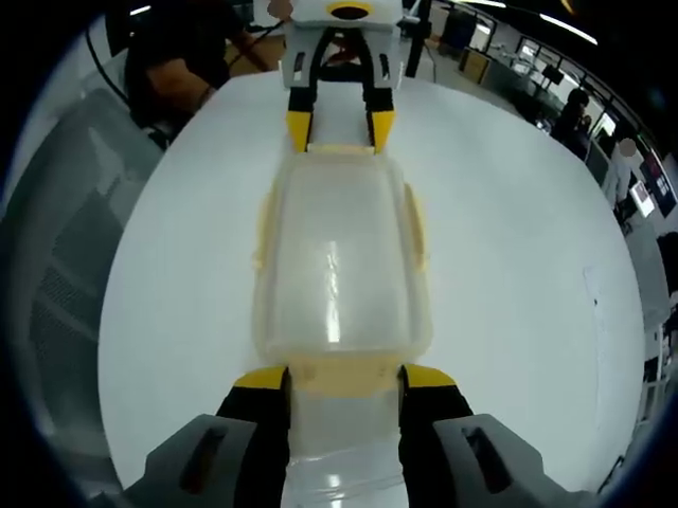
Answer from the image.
<question>Is the point at [505, 132] or is the container located at [339, 266] the farther one from the camera? Use a full sentence.</question>
<answer>Depth comparison of the point at [505, 132] and the container located at [339, 266]: the farther is the point at [505, 132].</answer>
<question>Quick one: the point at [432, 241] or the point at [360, 441], which is farther out from the camera? Use a full sentence.</question>
<answer>In this photo, of the point at [360, 441] and the point at [432, 241], the more distant one is the point at [432, 241].</answer>
<question>How much distance separates the camera from the point at [388, 183]? Use a full sentence.</question>
<answer>Measured from the camera, the point at [388, 183] is 18.5 cm away.</answer>
<question>distance between the container located at [339, 266] and the point at [186, 298]? Use a full sentence.</question>
<answer>Between the container located at [339, 266] and the point at [186, 298], the distance is 11.3 cm.</answer>
<question>What's the z-distance of the point at [399, 167] from the camera? Use a full sentence.</question>
<answer>The point at [399, 167] lies at roughly 19.9 cm from the camera.</answer>
<question>From where this photo was taken, how far away is the point at [186, 298]? Use a full sentence.</question>
<answer>The point at [186, 298] lies at roughly 13.2 cm from the camera.</answer>
